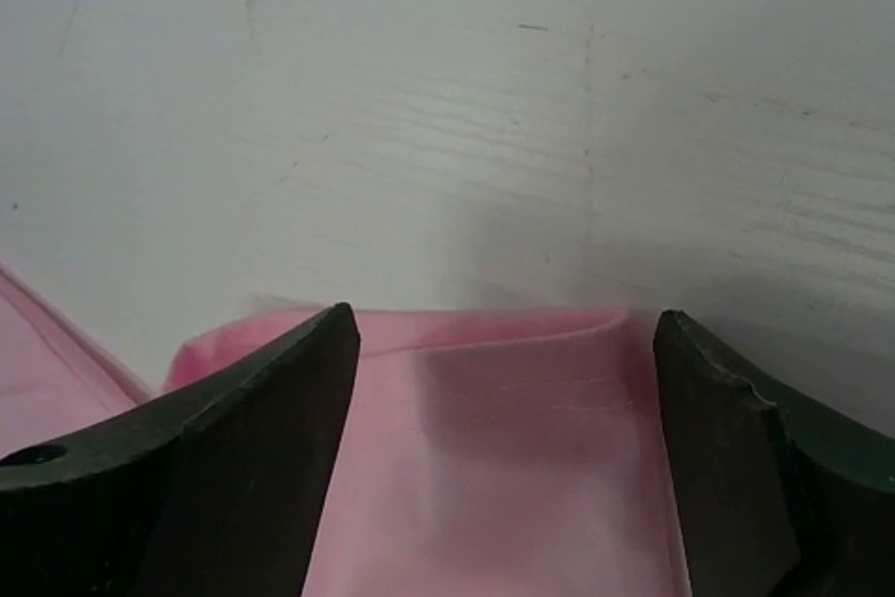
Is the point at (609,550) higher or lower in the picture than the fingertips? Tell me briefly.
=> The point at (609,550) is lower in the picture.
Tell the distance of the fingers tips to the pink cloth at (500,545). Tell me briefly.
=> I estimate 61 millimeters.
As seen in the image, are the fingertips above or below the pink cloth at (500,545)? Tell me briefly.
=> In the image, the fingertips are above the pink cloth at (500,545).
